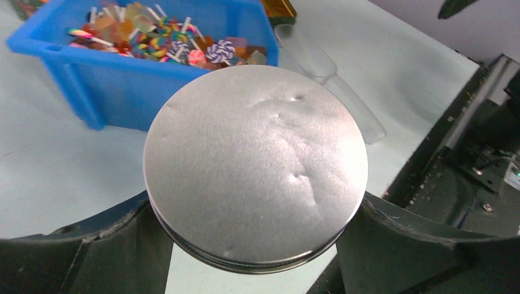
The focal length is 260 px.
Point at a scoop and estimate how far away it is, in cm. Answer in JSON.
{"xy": [302, 47], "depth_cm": 47.3}
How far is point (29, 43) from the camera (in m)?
0.217
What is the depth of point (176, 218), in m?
0.082
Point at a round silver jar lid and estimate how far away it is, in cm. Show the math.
Pixel: (257, 165)
Edge pixels: (144, 169), (367, 169)
Span in the image = 367 - 144 = 223 px
Real span ≈ 7.7 cm
Depth = focal length × real span / span in the image = 260 × 7.7 / 223 = 9.0 cm
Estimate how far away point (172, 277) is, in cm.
23.8
